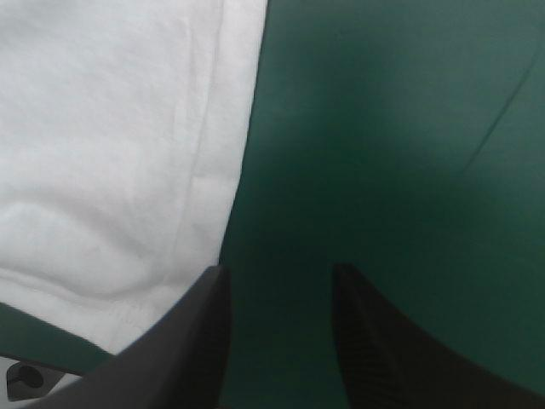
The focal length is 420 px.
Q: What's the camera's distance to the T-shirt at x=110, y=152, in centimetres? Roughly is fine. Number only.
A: 14
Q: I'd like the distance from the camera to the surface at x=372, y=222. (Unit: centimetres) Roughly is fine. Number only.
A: 14
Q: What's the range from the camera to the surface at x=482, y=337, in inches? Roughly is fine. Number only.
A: 6
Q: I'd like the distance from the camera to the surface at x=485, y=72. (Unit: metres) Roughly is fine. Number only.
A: 0.12
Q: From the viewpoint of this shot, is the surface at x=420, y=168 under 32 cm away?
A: Yes.
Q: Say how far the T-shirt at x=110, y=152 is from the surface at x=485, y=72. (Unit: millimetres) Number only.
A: 118
